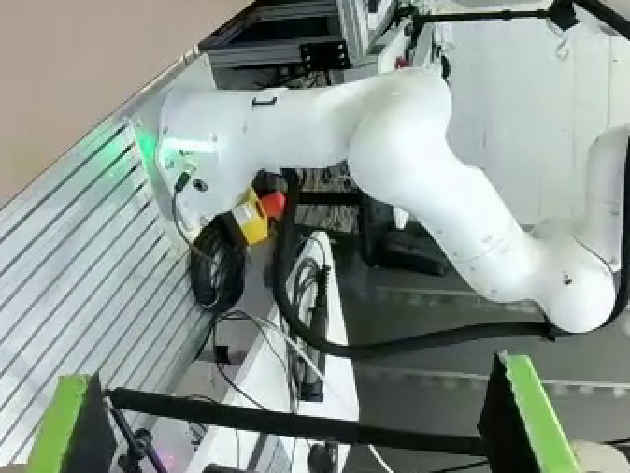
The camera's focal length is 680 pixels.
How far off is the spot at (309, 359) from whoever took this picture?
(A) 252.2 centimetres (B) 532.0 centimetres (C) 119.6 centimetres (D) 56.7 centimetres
(C)
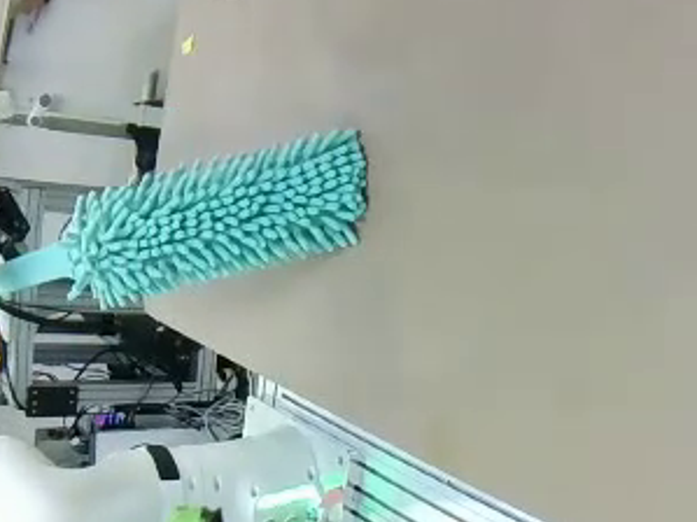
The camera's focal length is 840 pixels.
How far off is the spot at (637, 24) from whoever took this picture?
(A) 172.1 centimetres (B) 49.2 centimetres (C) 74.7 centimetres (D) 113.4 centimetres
(B)
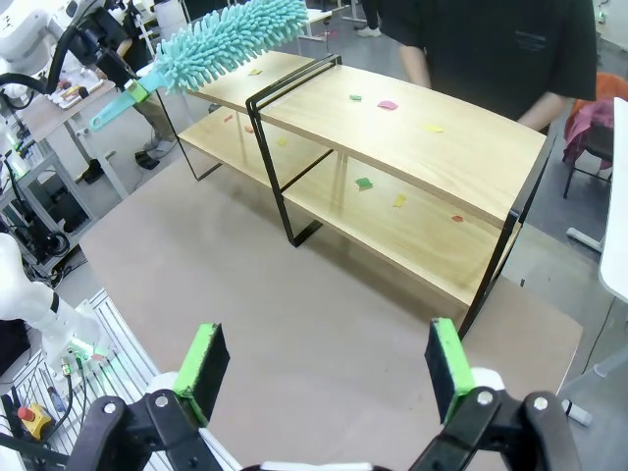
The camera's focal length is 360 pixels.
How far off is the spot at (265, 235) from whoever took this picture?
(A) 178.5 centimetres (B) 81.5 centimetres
(B)
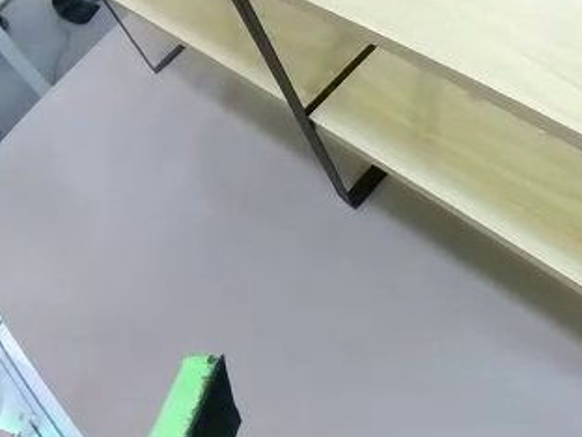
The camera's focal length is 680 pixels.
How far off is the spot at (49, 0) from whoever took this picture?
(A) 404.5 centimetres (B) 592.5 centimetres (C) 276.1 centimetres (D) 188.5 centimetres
(C)
